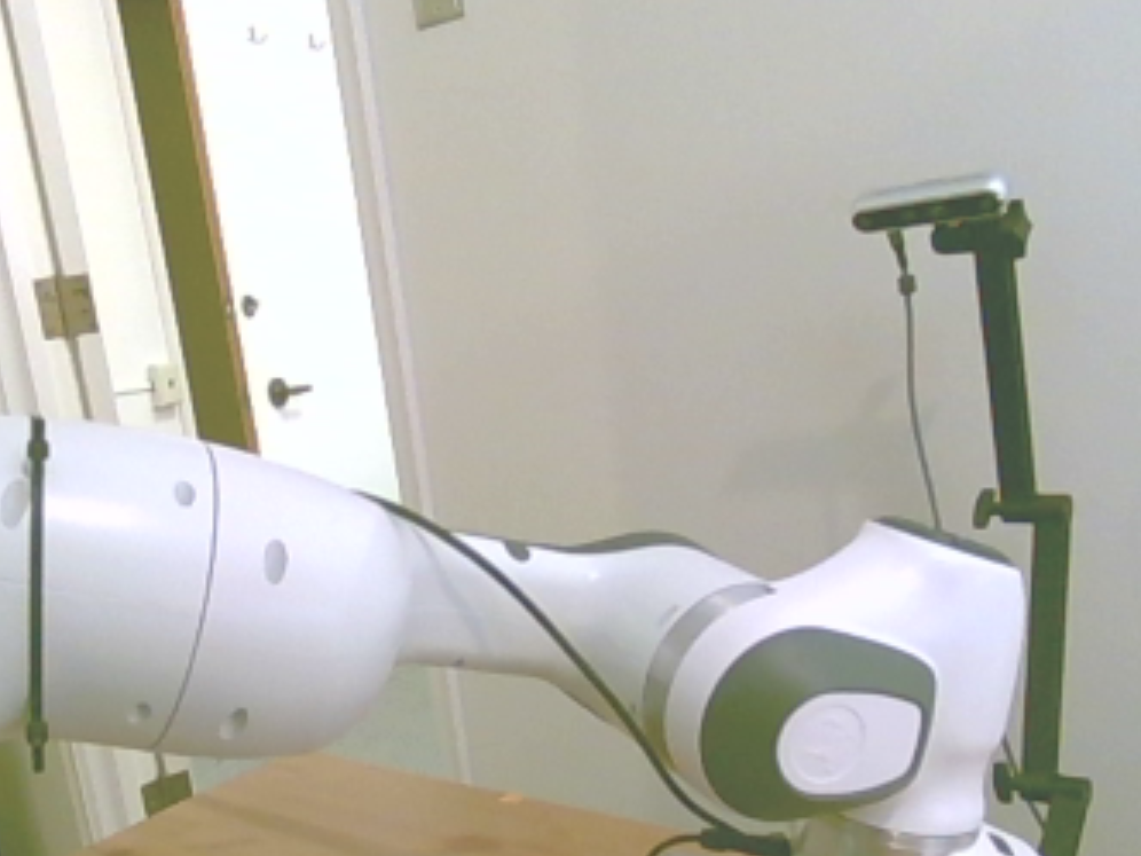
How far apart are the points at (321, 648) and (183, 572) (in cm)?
5.1
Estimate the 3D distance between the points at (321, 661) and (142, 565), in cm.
6.5
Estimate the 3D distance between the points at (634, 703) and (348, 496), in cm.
18.3
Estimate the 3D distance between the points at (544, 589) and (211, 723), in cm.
21.4
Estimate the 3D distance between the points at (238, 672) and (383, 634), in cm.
5.6
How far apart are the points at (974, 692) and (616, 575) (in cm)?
16.4
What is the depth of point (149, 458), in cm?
43.5
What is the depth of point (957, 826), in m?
0.593
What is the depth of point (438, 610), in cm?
57.9
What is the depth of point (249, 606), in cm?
42.3
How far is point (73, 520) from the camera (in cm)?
41.0
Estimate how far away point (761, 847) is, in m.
0.638
